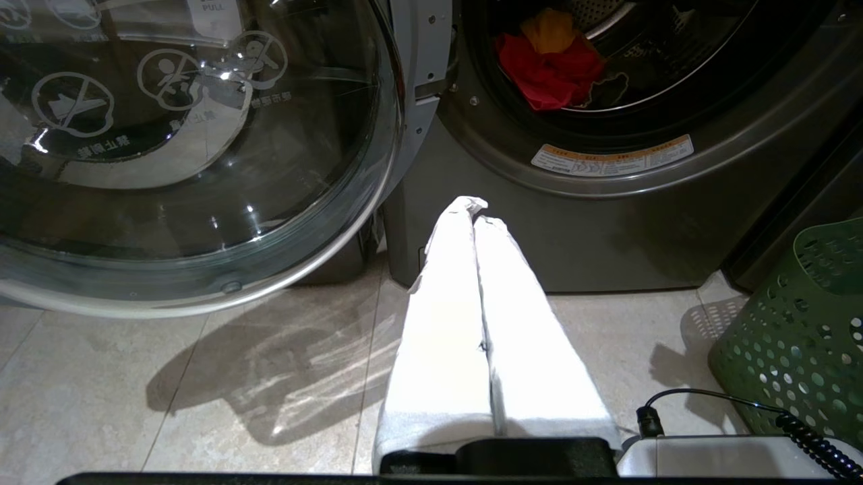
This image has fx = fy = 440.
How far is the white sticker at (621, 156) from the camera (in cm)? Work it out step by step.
Actual size ~ 23.6 cm
Edges: (531, 163), (693, 152)
Size in pixels = sqrt((693 - 531)**2 + (163 - 152)**2) = 162 px
Depth = focal length * actual size / size in pixels = 440 * 23.6 / 162 = 64.1 cm
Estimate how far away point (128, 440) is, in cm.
71.3
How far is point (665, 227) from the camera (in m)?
0.74
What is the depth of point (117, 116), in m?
0.37
